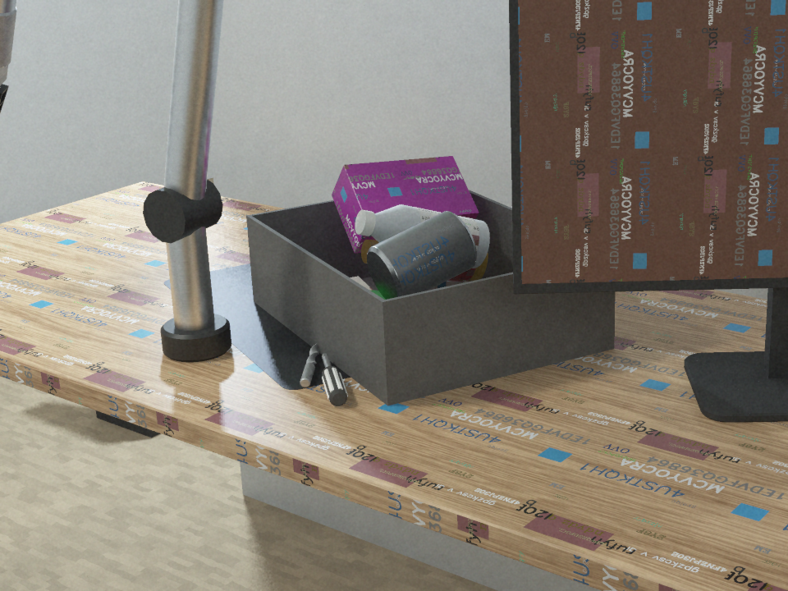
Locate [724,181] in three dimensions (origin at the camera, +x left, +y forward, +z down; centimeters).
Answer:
(-33.9, 136.3, -11.7)

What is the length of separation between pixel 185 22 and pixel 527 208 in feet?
1.393

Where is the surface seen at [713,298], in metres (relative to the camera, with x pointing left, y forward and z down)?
(-0.413, 1.715, 0.004)

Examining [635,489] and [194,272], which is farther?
[194,272]

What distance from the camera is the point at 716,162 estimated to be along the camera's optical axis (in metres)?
1.357

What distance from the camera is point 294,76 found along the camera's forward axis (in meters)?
2.365

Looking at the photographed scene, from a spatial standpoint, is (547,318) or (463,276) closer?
(547,318)

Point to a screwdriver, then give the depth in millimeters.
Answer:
(333, 383), 1457 millimeters

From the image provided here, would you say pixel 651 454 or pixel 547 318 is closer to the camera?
pixel 651 454

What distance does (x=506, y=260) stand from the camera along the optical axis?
68.81 inches

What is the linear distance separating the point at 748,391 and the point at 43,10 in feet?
12.832

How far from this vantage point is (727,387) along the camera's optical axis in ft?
4.683

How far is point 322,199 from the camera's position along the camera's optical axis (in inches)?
94.81

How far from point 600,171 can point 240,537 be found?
150.5 centimetres

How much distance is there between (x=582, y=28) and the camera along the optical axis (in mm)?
1319

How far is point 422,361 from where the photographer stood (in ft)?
4.752

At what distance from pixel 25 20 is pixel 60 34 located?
0.467 feet

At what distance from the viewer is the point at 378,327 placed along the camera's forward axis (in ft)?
4.676
